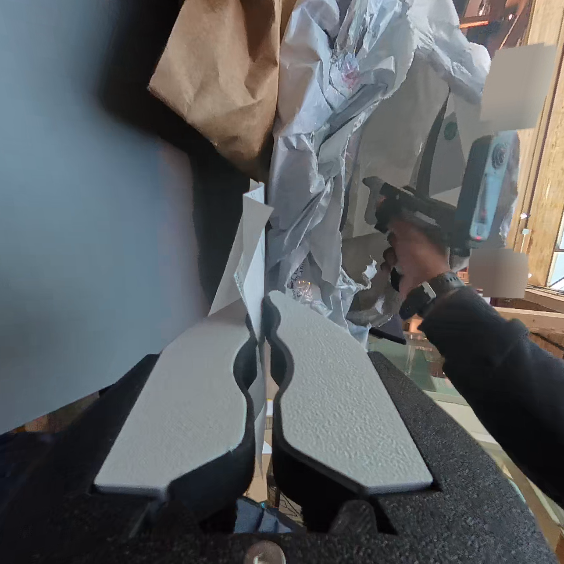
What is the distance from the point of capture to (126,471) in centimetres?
6.1

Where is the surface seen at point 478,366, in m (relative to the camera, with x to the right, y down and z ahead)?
(0.229, 0.104, 0.411)

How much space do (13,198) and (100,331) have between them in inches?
3.79

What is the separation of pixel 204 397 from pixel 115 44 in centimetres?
25.3

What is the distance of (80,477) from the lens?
0.059 m

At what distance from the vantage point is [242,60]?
0.239 metres

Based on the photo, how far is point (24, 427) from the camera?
1.256ft

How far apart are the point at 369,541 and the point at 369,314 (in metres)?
0.497

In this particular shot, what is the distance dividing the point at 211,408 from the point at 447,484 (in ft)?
0.159

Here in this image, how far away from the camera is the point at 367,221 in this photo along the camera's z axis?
0.530m

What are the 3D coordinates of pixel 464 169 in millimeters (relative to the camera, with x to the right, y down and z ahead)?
(217, -127, 450)

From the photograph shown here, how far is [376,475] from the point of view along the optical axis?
0.203 feet

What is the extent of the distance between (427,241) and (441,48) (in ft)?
0.655

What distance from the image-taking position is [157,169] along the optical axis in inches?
11.38

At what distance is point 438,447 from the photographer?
0.223 feet

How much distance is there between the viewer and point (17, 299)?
0.179 m

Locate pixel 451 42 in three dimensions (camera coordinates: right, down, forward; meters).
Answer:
(0.175, -0.241, 0.408)
